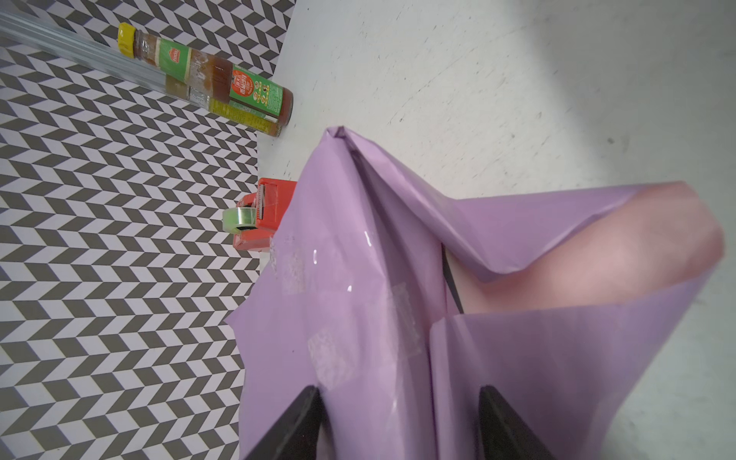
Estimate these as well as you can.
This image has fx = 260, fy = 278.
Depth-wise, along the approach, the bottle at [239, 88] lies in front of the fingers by 35.7 cm.
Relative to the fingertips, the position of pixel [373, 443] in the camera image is lower.
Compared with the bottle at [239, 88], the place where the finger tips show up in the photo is lower.
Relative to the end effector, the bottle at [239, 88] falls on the left.
